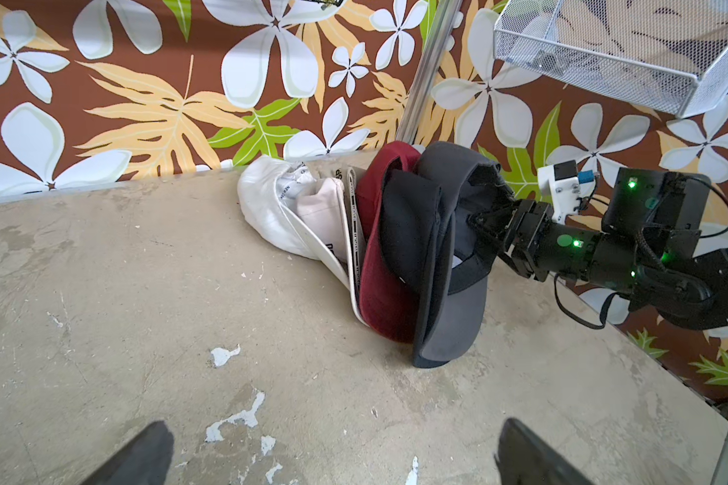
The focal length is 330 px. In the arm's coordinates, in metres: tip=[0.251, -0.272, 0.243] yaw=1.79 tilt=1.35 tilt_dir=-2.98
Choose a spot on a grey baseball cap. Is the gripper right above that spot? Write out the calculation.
Grey baseball cap: at (447, 279)
Where the gripper would land: below the image
Error right in the image ≈ 0.125 m
Error up in the image ≈ 0.181 m
Image right, in the arm's axes = (cos(yaw), sin(yaw)) = (cos(1.79), sin(1.79)) = (-0.217, 0.976)
Image up, in the arm's axes = (-sin(yaw), cos(yaw)) = (-0.976, -0.217)
Move = error right * image right + error up * image up = 0.125 * (-0.217, 0.976) + 0.181 * (-0.976, -0.217) = (-0.204, 0.083) m
New position = tip + move = (0.251, -0.272) + (-0.204, 0.083) = (0.047, -0.189) m
Length of the move = sqrt((-0.204)^2 + 0.083^2) = 0.220 m
Lined up (within 0.02 m)? 0.220 >= 0.02, so no
